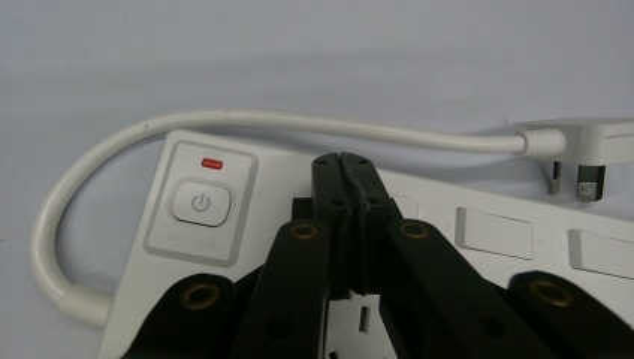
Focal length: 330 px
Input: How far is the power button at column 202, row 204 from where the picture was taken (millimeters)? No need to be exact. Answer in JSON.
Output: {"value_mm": 104}
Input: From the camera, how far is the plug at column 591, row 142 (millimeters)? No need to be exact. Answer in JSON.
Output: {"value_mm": 122}
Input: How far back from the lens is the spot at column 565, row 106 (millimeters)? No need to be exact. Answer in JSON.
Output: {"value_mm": 166}
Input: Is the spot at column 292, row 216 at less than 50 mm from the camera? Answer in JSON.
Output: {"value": false}
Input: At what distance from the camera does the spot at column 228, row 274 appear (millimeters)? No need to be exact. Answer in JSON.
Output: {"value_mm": 101}
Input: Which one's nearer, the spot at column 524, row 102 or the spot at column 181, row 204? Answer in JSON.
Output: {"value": "spot at column 181, row 204"}
